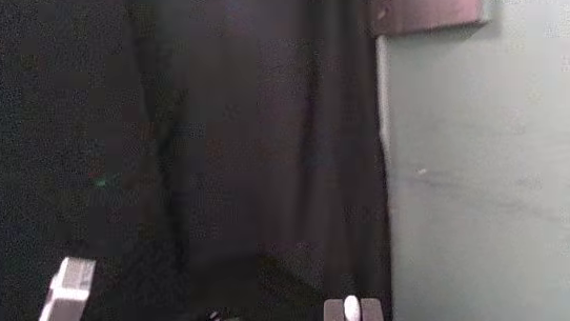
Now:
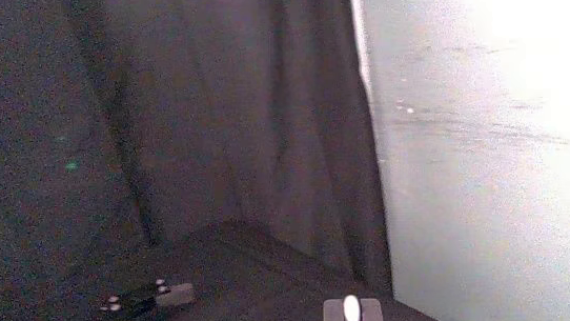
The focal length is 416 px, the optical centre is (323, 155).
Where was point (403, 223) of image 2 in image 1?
[408, 270]
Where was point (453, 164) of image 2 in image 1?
[458, 224]
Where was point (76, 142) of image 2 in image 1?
[130, 178]
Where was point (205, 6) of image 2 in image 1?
[252, 67]
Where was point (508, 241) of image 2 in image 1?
[502, 298]
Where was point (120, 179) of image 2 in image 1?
[162, 212]
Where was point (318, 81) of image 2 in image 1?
[342, 137]
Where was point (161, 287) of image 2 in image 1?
[216, 319]
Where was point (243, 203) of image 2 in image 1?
[265, 240]
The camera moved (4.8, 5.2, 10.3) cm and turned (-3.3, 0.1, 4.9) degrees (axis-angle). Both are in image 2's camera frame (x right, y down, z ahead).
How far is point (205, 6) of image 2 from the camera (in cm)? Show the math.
Match in image 1: (252, 67)
Lens distortion: small
Without the rotation = (252, 67) rotated by (3.3, -0.1, -4.9) degrees = (242, 48)
Parallax in y = 48 - 6 = 42 px
Pixels from centre = 48 - 155 = -107 px
Depth = (focal length * move down - pixels from centre * move ahead) / parallax = (416 * 5.2 - (-107) * 10.3) / 42 = (2163.2 - (-1102.1)) / 42 = 3265.3 / 42 = 77.7 cm
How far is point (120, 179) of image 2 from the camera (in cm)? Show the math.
Match in image 1: (162, 212)
Lens distortion: small
Without the rotation = (162, 212) rotated by (3.3, -0.1, -4.9) degrees = (167, 201)
Parallax in x = 167 - 120 = 47 px
Pixels from centre = 167 - 323 = -156 px
Depth = (focal length * move right - pixels from centre * move ahead) / parallax = (416 * 4.8 - (-156) * 10.3) / 47 = (1996.8 - (-1606.8)) / 47 = 3603.6 / 47 = 76.7 cm
